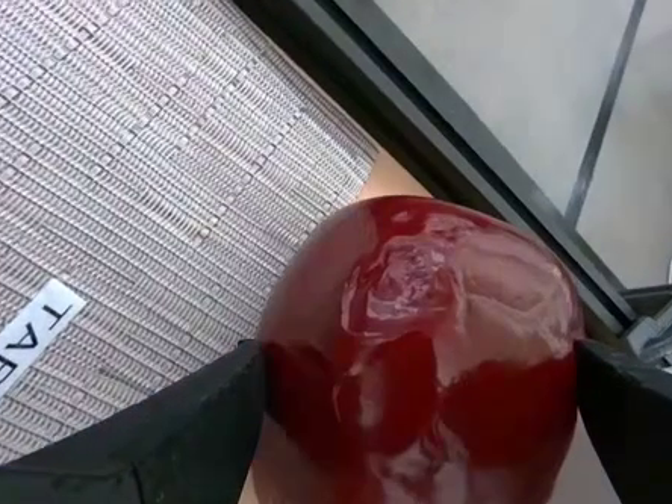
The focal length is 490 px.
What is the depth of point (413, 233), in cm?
9.2
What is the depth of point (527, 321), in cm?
9.4
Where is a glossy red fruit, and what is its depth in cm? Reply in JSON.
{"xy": [421, 364], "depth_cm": 8.6}
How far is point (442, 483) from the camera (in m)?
0.089
